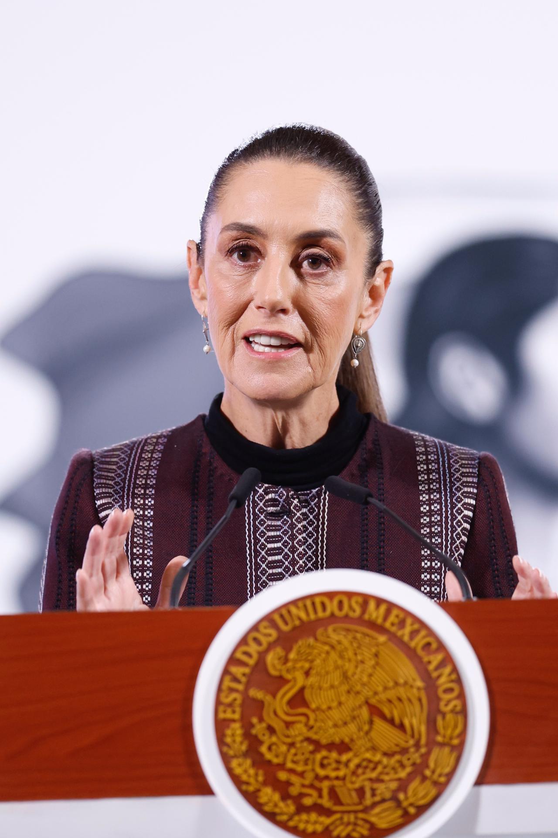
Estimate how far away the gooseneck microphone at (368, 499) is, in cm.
662.7
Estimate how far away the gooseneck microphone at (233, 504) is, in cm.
660.4
